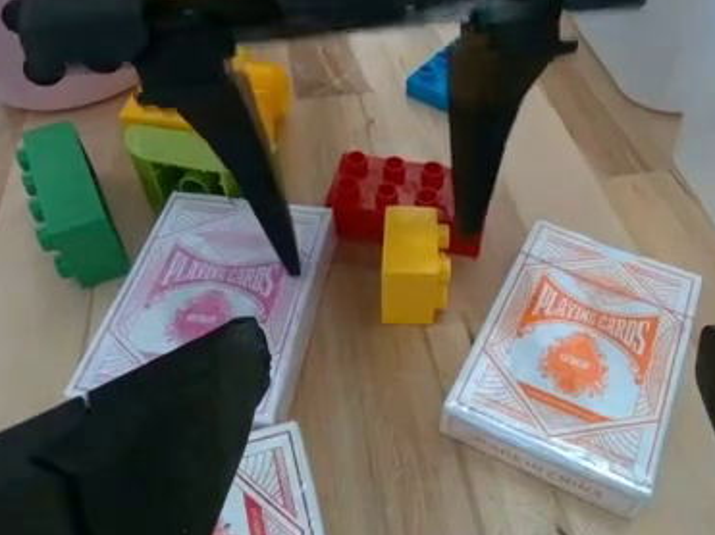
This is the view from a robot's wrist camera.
Would turning the camera left reduce the error in centring the green block seen at column 70, row 212?
A: no
B: yes
B
If this photo were flipped top-to-bottom, would the green block seen at column 70, row 212 be to the right or left of the blue block seen at column 430, row 77?
A: right
B: left
B
